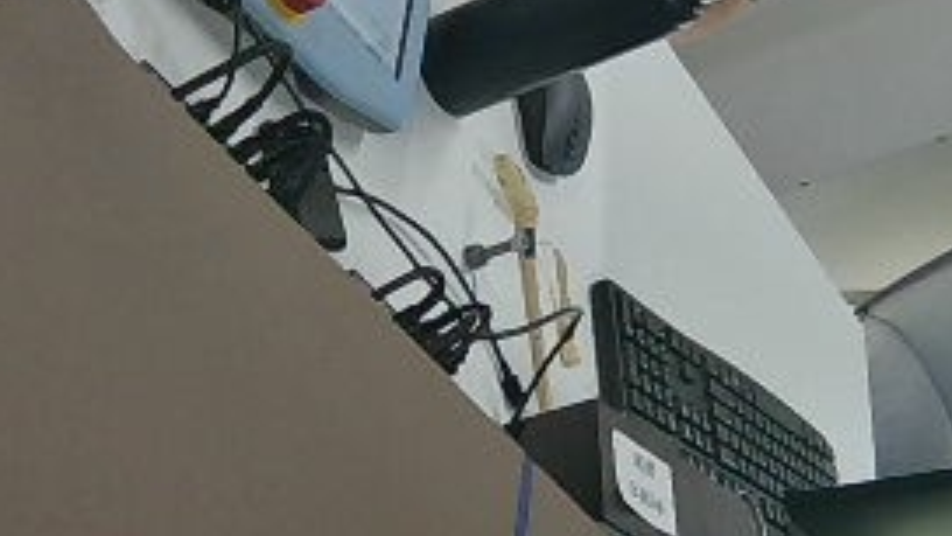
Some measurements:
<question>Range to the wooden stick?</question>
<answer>1.111 meters</answer>
